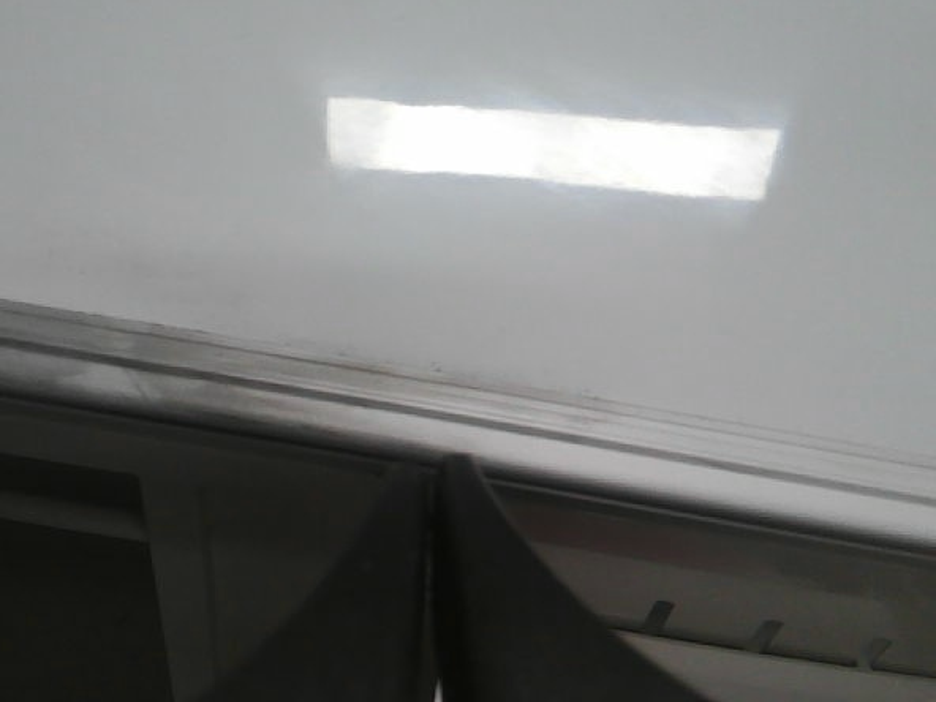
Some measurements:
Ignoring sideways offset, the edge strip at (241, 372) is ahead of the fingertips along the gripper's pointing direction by 63 millimeters.
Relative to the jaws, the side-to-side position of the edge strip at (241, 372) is 45 millimeters to the left.
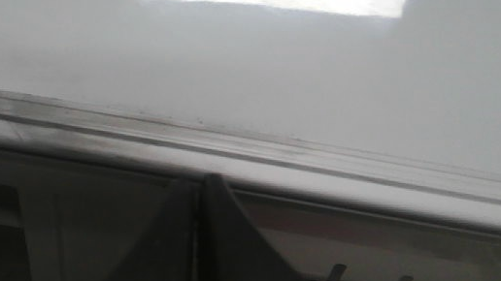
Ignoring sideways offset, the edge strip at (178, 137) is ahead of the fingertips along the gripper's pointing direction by 63 millimeters.
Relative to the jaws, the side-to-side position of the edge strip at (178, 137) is 8 millimeters to the left.
